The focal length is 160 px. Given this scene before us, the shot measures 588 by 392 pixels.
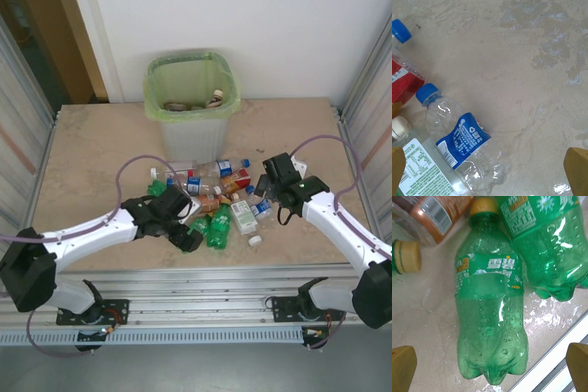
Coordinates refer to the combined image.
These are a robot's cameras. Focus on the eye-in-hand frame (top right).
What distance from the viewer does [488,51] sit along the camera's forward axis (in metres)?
0.247

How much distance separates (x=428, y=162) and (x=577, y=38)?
0.879 ft

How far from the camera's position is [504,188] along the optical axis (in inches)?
8.68

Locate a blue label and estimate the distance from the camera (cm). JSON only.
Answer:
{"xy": [463, 143], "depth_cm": 18.2}

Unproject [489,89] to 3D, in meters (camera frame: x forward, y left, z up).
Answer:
(0.239, 0.001, 0.012)

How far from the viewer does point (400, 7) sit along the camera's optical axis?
0.265m

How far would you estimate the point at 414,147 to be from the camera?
19.2cm

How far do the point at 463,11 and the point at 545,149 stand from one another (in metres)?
0.245

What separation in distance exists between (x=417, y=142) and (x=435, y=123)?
31mm

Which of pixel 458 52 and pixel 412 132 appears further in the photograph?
pixel 458 52

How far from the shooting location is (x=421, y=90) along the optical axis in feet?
0.696

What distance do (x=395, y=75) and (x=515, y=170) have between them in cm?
19.9

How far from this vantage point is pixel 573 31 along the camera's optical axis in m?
0.244

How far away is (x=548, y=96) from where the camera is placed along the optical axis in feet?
0.767

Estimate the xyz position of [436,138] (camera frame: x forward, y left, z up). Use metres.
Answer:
(0.210, 0.072, -0.054)

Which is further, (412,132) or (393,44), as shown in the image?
(393,44)

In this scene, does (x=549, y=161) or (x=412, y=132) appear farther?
(x=549, y=161)

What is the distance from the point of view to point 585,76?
235 mm
